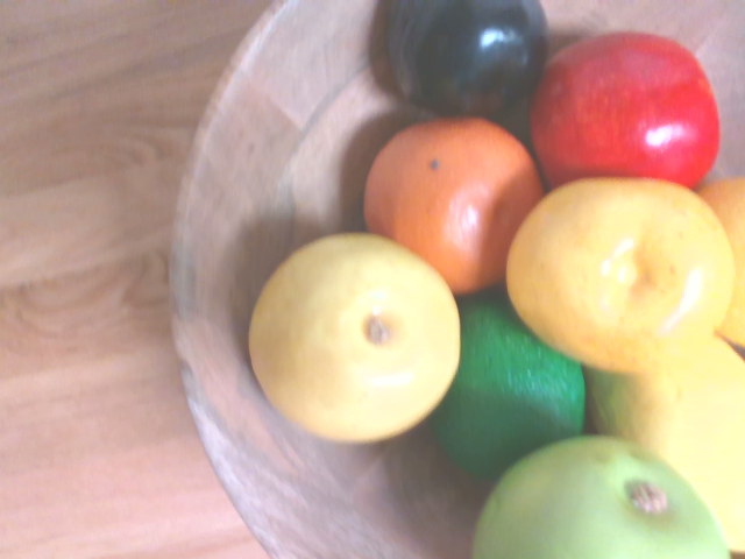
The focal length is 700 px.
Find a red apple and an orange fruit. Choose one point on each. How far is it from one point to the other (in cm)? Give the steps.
Red apple: pixel (626, 111), depth ≈ 25.3 cm
Orange fruit: pixel (455, 204), depth ≈ 26.4 cm
Difference across the image ≈ 6.7 cm
Depth difference = 26.4 - 25.3 = 1.1 cm
Total distance = √(difference across the image² + depth difference²) = √(6.7² + 1.1²) = 6.8 cm
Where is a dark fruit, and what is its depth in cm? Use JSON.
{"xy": [467, 49], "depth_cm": 25.9}
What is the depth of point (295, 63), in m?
0.275
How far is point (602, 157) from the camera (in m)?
0.260
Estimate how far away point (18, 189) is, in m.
0.376
